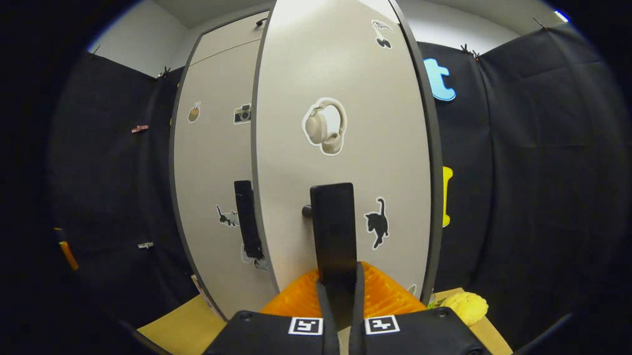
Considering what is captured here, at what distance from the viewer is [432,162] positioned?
25.9 centimetres

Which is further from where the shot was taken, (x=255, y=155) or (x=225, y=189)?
(x=225, y=189)

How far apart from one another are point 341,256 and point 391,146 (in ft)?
0.521

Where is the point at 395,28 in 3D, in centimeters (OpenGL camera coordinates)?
(13.4, 31.3, -24.8)

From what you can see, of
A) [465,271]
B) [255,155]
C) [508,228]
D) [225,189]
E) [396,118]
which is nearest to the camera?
[255,155]

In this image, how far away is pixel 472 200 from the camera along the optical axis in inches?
29.41

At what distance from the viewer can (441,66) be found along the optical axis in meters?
0.748

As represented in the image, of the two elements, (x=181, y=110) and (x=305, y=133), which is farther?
(x=181, y=110)

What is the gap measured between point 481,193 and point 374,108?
3.067 feet

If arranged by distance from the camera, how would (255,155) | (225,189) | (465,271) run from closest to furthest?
(255,155), (225,189), (465,271)

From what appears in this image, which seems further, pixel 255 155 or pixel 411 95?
pixel 411 95

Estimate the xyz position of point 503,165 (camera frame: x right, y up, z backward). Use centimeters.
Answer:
(90.3, 6.0, -64.9)

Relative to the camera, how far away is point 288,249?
14.3 cm

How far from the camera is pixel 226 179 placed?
34.0 cm

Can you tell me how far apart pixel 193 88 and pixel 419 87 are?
1.541 ft

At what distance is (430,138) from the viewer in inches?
10.12

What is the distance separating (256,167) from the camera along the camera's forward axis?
5.32 inches

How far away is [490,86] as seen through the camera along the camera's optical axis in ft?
2.201

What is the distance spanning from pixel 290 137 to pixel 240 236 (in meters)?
0.278

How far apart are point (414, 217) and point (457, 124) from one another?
2.661 ft

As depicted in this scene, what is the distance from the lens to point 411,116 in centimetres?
24.3

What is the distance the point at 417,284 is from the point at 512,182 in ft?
2.755

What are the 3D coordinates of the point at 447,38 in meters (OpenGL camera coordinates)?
(0.783, 1.002, -0.744)
